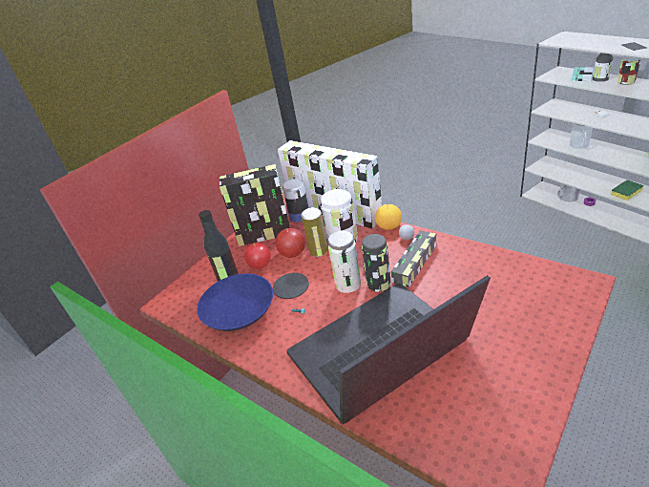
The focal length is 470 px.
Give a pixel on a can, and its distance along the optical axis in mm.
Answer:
[314,232], 1254 mm

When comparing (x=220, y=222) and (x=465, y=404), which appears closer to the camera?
(x=465, y=404)

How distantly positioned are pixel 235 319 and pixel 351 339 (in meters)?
0.304

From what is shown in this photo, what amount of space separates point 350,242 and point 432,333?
312 millimetres

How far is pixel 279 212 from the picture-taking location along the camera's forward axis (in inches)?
53.51

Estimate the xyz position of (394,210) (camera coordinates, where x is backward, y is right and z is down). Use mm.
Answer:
(-1318, 195, -92)

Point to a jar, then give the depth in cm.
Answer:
(344,262), 111.0 cm

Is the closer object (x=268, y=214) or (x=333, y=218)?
(x=333, y=218)

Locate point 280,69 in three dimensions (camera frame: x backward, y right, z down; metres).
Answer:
(-2.663, -0.255, -0.996)

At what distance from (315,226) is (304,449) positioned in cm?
67.5

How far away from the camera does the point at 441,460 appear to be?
2.691ft

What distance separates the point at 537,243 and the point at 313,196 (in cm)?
128.3

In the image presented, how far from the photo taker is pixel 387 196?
2714 millimetres

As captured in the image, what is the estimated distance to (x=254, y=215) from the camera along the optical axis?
4.431 ft

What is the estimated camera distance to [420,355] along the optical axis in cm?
90.4

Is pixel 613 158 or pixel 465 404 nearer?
pixel 465 404

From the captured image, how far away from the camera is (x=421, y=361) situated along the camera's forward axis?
92.8 centimetres

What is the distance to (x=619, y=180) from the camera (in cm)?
222.0

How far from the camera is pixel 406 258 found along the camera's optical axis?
1.191 metres

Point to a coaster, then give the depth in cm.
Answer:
(290,285), 122.5 cm
